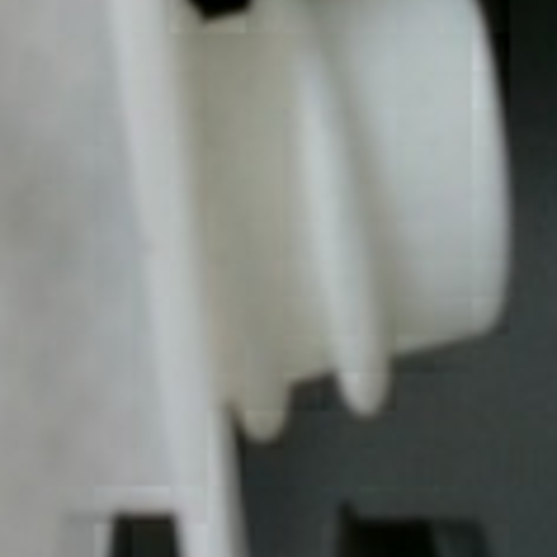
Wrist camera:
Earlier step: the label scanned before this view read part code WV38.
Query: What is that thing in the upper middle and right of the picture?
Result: It is a white, rounded piece with raised ridges, a bit like a knob or a threaded neck.
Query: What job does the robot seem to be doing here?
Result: The view is too close and blurry to tell what task is going on.
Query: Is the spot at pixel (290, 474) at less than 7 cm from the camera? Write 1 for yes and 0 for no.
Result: 0
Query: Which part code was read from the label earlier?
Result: WV38
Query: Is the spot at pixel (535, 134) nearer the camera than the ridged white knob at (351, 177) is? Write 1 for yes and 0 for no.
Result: 0
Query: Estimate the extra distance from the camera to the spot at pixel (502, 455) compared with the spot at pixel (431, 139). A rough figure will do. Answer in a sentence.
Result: The spot at pixel (502, 455) is farther from the camera than the spot at pixel (431, 139) by 4 cm.
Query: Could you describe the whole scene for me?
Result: This is a blurry close-up of a white, rounded part with raised ridges, next to a thin white edge and a pale grey surface on the left. The background on the right is dark grey, and a few black shapes show at the top and bottom.
